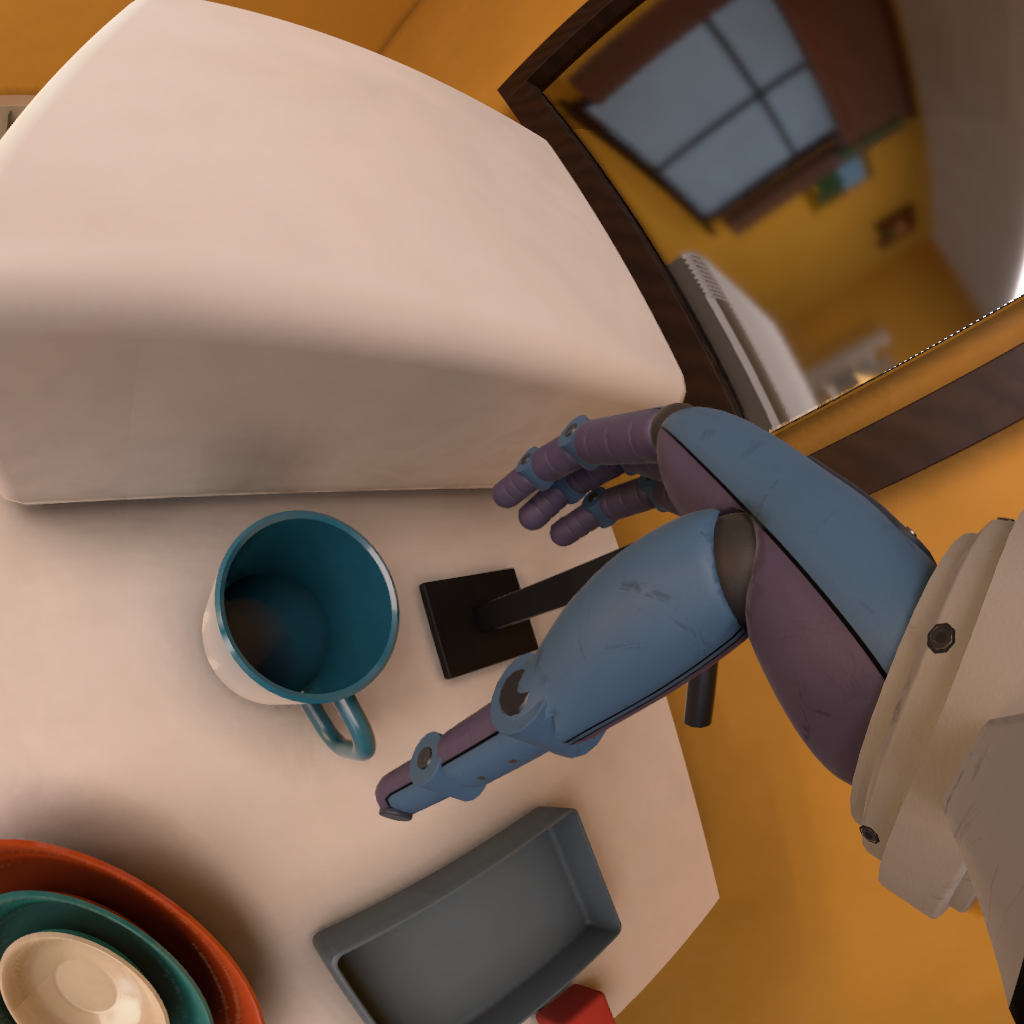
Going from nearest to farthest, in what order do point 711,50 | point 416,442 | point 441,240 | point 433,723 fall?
point 441,240 < point 416,442 < point 433,723 < point 711,50

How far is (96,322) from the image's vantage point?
0.11m

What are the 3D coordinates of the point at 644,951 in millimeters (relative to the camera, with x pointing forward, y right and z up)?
(322, 126, -419)

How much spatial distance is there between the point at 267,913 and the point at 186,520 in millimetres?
235

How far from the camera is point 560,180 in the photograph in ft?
1.21

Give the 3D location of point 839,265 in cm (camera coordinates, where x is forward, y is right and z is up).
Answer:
(38.2, 33.8, 25.4)

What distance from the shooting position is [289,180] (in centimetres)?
15.6

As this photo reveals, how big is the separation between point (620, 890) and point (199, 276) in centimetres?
50.6

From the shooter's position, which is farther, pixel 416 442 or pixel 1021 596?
pixel 416 442

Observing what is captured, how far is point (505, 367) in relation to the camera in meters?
0.23

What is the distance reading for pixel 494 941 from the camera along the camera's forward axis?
0.823 feet

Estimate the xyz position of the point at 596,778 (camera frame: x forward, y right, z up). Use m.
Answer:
(0.375, 0.073, -0.229)

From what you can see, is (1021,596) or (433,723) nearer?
(1021,596)

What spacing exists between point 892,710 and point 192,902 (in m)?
0.31

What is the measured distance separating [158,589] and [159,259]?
0.617ft

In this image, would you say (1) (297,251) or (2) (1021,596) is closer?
(2) (1021,596)

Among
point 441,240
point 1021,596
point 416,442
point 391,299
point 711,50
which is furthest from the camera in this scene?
point 711,50

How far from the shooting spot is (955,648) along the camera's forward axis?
40 millimetres

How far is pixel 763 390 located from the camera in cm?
46.4

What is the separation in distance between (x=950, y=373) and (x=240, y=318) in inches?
22.64

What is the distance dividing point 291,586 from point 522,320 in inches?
7.93

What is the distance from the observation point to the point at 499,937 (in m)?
0.25

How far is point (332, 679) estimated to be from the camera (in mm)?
232
